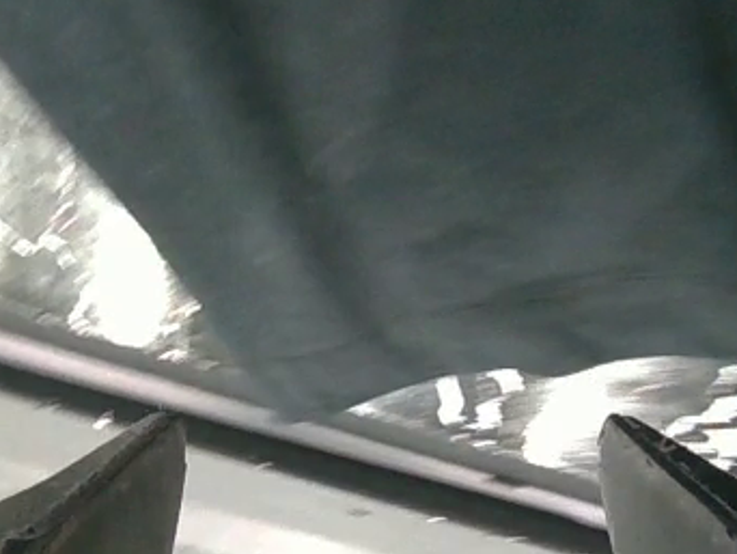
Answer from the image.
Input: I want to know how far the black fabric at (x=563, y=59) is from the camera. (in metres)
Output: Approximately 0.15 metres
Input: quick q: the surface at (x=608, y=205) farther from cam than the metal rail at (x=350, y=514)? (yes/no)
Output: No
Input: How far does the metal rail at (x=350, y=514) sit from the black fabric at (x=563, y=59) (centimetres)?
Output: Approximately 17 centimetres
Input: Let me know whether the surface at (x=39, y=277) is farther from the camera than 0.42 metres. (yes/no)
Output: No
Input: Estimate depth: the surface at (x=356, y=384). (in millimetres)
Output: Approximately 228 millimetres
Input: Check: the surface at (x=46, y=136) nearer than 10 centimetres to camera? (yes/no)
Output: No
